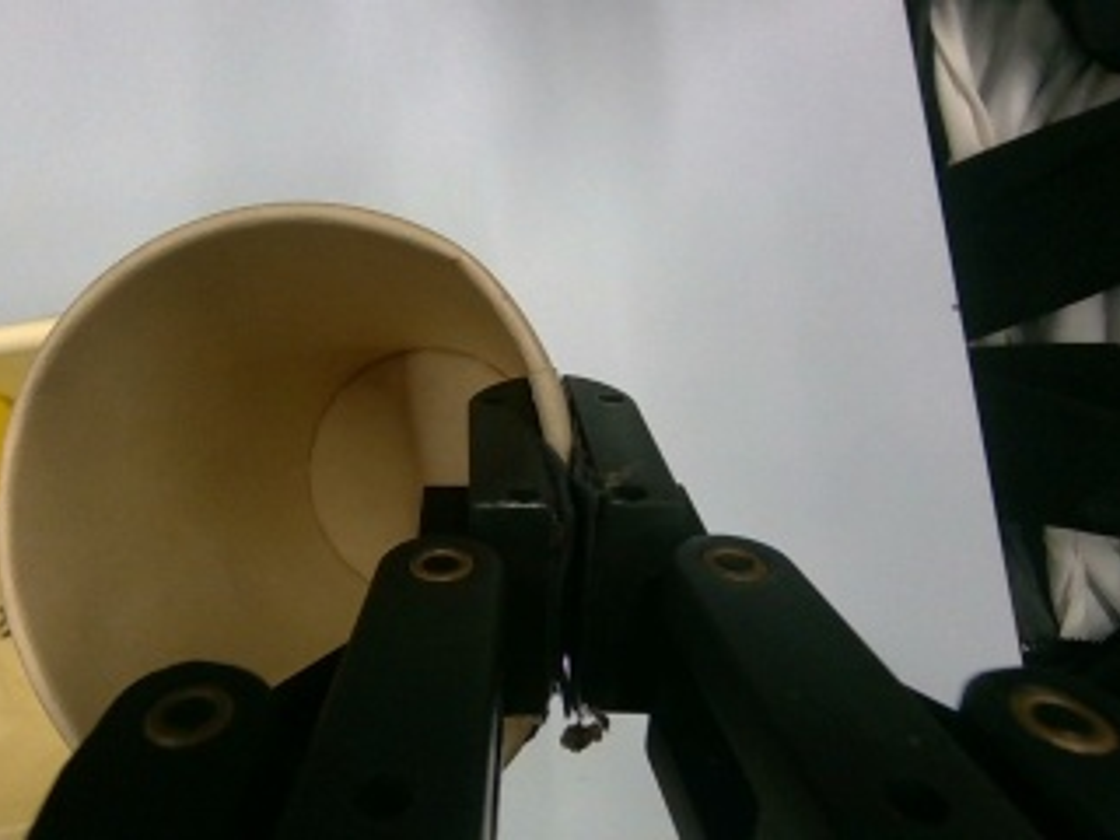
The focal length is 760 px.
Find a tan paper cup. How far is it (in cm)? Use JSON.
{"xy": [204, 474], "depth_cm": 14.7}
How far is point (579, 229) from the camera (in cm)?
34.1
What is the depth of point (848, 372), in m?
0.317
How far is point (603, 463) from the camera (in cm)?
8.7
